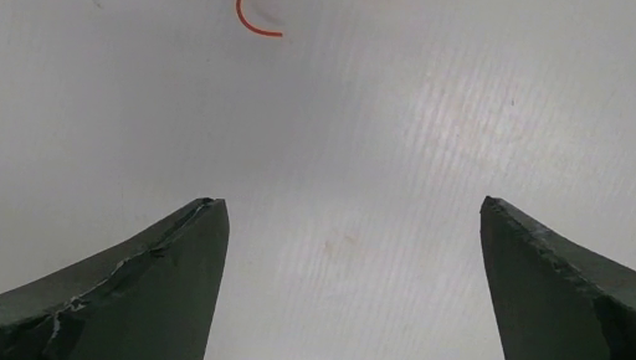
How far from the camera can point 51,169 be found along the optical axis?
27.8 centimetres

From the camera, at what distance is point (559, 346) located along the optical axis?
0.090 m

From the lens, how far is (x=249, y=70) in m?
0.261

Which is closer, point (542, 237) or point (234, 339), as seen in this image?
point (542, 237)

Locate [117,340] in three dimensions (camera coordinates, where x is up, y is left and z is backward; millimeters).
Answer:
(-25, 31, -88)

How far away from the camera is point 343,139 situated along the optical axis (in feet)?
0.883

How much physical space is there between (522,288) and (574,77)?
186 mm

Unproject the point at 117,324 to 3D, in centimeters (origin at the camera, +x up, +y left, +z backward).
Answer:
(-2.2, 3.1, -8.8)

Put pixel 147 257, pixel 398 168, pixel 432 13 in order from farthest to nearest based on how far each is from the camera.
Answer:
pixel 398 168 → pixel 432 13 → pixel 147 257

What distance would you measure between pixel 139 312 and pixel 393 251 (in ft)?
0.660

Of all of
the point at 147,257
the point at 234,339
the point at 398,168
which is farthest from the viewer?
the point at 234,339

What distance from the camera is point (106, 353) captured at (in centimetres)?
8.4

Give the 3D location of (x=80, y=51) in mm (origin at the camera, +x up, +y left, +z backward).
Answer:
(61, 113, -261)

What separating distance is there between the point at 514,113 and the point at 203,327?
194 millimetres

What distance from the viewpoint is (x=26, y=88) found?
26.7 centimetres

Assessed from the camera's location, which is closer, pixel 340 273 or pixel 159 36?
pixel 159 36

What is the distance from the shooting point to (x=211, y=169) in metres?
0.275

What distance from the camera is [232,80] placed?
26.3 centimetres

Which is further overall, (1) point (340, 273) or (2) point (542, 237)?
(1) point (340, 273)

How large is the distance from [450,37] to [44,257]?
0.774ft

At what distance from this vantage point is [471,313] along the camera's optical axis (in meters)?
0.291

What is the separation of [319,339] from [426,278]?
0.067 metres

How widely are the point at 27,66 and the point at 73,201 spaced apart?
0.070 metres
